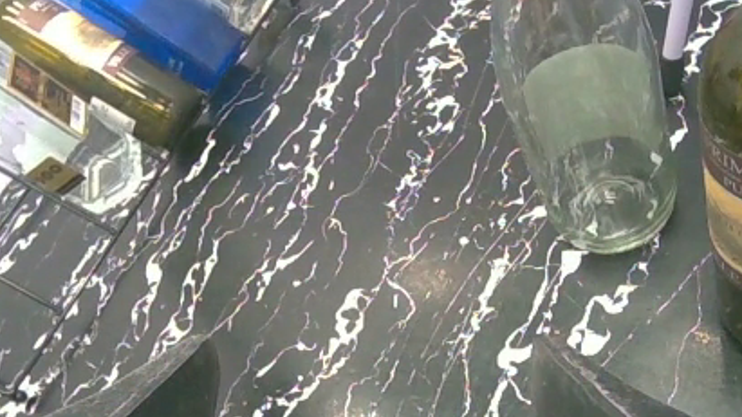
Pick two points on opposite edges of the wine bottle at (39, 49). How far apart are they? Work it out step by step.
True size ~ 8.9 cm
Opposite edges: (14, 90), (65, 10)
Apparent size = sqrt((65 - 14)**2 + (90 - 10)**2) = 95 px
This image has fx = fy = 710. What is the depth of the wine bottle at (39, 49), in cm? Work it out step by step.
Depth = focal length * true size / apparent size = 710 * 8.9 / 95 = 66.5 cm
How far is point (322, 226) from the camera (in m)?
0.576
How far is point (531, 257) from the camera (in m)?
0.479
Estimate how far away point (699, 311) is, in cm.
41.1
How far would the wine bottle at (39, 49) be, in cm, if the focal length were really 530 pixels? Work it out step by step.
Depth = focal length * true size / apparent size = 530 * 8.9 / 95 = 49.7 cm
